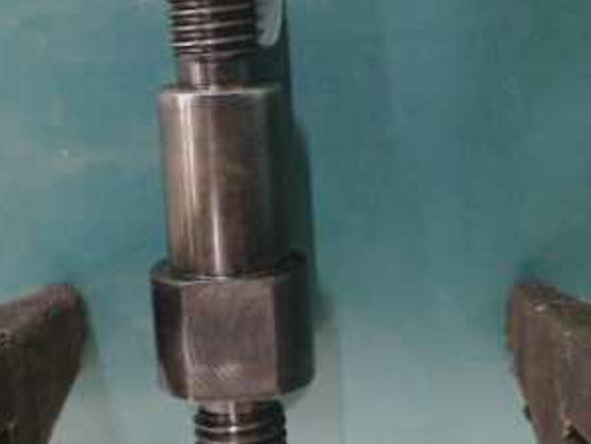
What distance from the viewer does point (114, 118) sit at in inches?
6.49

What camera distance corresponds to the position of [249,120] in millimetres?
154

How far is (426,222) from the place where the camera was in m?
0.17

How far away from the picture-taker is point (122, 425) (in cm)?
17.5

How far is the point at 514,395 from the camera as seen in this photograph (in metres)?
0.17

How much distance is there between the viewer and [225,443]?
161 millimetres

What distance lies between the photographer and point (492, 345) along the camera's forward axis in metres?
0.17

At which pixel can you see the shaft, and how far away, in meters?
[225, 204], 0.154 meters

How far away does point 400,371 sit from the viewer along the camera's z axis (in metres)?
0.17

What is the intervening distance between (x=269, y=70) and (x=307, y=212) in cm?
1.9

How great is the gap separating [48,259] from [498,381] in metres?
0.06

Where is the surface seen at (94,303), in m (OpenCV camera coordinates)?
(-0.026, 0.011, 0.170)

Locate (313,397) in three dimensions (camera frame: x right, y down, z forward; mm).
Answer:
(2, 24, 174)

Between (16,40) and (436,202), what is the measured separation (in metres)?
0.06
